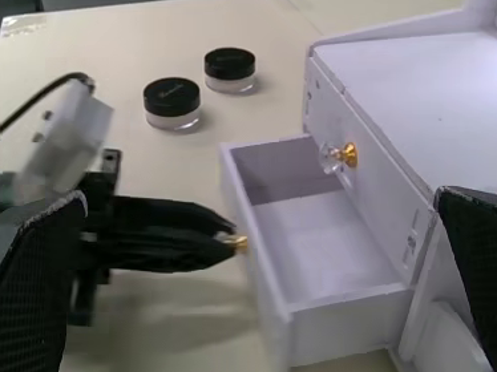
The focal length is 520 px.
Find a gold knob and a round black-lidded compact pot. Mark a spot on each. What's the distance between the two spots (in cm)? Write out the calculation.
Gold knob: pixel (346, 153), depth ≈ 29.6 cm
Round black-lidded compact pot: pixel (172, 97), depth ≈ 48.7 cm
Gap across the image ≈ 12.8 cm
Depth gap = 48.7 - 29.6 = 19.1 cm
Straight-line distance = √(gap across the image² + depth gap²) = √(12.8² + 19.1²) = 23.0 cm
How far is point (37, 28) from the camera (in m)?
0.690
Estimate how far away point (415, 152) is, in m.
0.246
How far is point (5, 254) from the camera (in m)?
0.069
